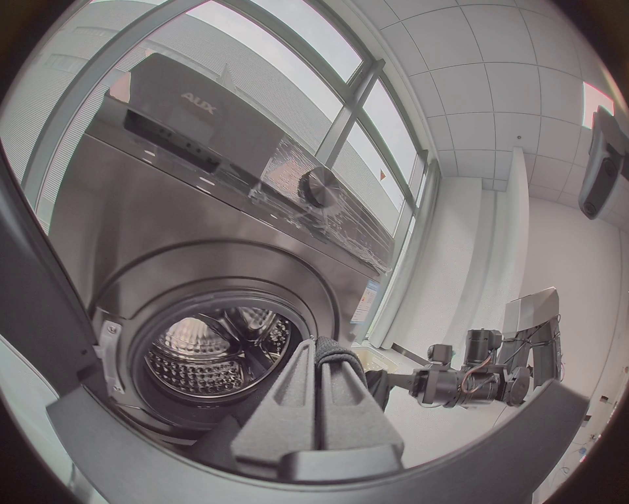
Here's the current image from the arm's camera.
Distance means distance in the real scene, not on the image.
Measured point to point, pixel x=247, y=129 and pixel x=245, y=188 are 7 cm apart.
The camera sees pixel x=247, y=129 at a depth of 16 cm.
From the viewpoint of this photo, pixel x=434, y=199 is 210 cm away.
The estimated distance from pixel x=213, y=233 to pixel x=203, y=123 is 12 cm.
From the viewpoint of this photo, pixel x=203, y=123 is 13 cm away.
